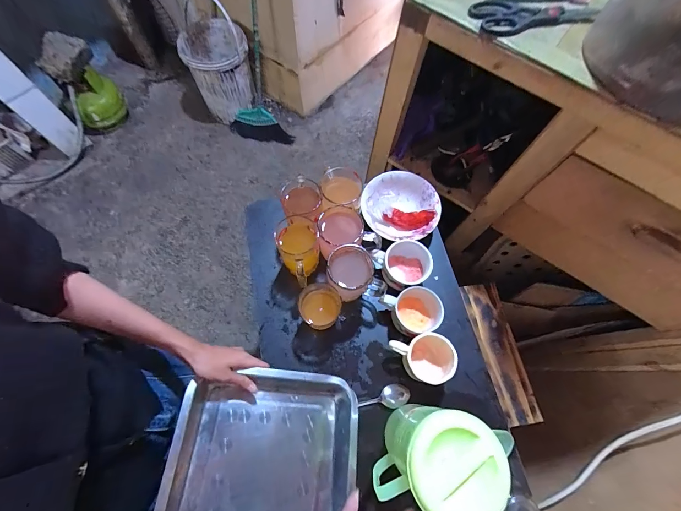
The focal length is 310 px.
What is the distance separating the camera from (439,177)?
0.763 m

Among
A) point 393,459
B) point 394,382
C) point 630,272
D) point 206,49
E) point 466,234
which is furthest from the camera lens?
point 206,49

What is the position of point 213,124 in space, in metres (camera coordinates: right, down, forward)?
(-0.637, -0.655, 1.542)

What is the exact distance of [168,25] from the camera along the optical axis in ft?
4.705

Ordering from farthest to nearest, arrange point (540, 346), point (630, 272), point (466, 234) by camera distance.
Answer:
point (540, 346) > point (466, 234) > point (630, 272)

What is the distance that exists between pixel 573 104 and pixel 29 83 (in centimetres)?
174.5

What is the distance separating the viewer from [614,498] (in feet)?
1.888

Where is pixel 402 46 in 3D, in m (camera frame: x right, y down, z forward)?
(0.105, -0.351, 0.518)

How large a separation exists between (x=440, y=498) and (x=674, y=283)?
59.1 cm

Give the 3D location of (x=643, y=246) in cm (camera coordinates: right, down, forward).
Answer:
(52.7, -1.5, 53.7)

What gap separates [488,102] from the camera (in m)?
0.603

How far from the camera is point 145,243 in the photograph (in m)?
1.324

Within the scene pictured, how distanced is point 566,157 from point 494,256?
1.310 ft

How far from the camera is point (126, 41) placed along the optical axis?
1.547 meters

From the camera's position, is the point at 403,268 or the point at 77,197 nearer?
the point at 403,268

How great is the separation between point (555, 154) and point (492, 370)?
0.445 metres

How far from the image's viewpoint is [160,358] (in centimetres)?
48.1

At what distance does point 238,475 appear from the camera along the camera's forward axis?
0.446 m

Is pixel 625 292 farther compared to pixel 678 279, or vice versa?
pixel 625 292

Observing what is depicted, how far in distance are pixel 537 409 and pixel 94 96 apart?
6.252ft

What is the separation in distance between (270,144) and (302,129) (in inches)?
7.28

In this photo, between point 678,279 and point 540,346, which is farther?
point 540,346

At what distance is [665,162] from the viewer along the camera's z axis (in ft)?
1.405
